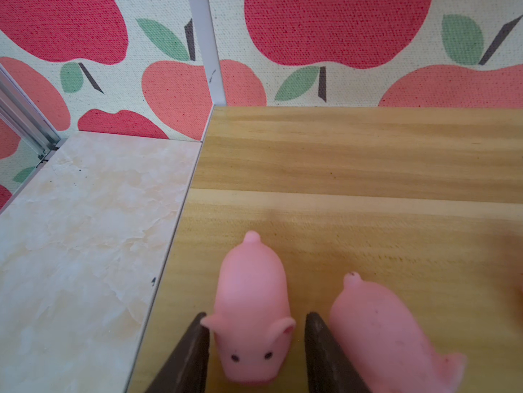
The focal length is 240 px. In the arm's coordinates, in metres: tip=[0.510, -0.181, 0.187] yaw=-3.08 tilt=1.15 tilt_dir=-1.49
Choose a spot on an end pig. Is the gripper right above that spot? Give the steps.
End pig: at (250, 310)
Going straight down, the gripper lands at: (258, 321)
Offset right in the picture: about -0.002 m
Offset up in the picture: about 0.001 m
Picture right, in the arm's axes = (cos(yaw), sin(yaw)) = (cos(-3.08), sin(-3.08)) = (-0.998, -0.062)
Picture up, in the arm's axes = (-sin(yaw), cos(yaw)) = (0.062, -0.998)
Move = offset right * picture right + offset up * picture up = -0.002 * (-0.998, -0.062) + 0.001 * (0.062, -0.998) = (0.002, -0.001) m
New position = tip + move = (0.510, -0.181) + (0.002, -0.001) = (0.512, -0.182) m
Distance to move = sqrt(0.002^2 + (-0.001)^2) = 0.002 m
Lined up (within 0.02 m)? 0.002 < 0.02, so yes
